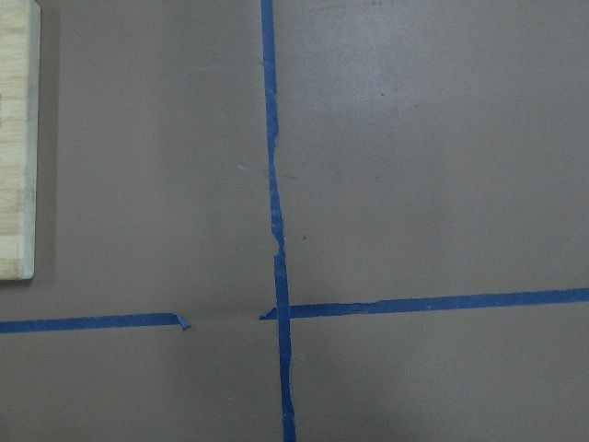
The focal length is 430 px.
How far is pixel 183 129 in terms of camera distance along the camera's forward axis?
0.36 meters

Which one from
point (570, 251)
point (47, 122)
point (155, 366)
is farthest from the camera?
point (47, 122)

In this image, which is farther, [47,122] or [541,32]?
[47,122]

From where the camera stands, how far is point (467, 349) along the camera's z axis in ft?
1.06

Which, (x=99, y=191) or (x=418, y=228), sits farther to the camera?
(x=99, y=191)

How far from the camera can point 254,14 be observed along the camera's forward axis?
0.36 metres

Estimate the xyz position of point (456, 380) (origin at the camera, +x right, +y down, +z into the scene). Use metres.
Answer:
(0.122, 0.122, 0.323)

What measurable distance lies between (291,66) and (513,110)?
0.592 ft

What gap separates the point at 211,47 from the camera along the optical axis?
1.182ft

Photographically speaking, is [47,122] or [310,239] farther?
[47,122]

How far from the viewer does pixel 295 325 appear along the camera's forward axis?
0.34 m

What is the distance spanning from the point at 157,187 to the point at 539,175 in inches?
11.99

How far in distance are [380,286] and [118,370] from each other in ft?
0.73

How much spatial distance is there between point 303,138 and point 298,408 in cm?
21.4

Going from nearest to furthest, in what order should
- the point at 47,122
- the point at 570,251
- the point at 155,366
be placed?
the point at 570,251 < the point at 155,366 < the point at 47,122

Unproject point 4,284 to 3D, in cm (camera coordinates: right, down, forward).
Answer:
(-25.0, 5.6, 36.3)

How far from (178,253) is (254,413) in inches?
5.57

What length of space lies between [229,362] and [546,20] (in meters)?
0.37

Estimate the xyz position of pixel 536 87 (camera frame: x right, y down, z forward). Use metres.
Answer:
(0.188, -0.103, 0.332)

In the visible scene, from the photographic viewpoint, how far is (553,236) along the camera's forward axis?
323mm

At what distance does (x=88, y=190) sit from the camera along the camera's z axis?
0.36 metres

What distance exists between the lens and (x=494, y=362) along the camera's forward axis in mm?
321

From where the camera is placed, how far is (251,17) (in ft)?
1.18
